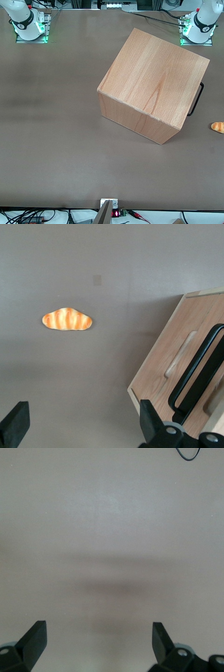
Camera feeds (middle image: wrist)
gripper pushed 34 cm where it points... still short of the slim black bar handle seen at x=206, y=366? Return JSON.
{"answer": false}
How far forward along the gripper's axis does the drawer seen at x=193, y=361 sit relative to the gripper's fingertips in centimeters? Return JSON.
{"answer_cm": 14.3}
What left-right shift would put the TCP in line with the drawer seen at x=193, y=361 in centimeters? Return JSON. Count right as positive.
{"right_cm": 17.1}
Operator question: is the slim black bar handle seen at x=206, y=366 to the gripper's left in this view? Return JSON.
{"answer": false}
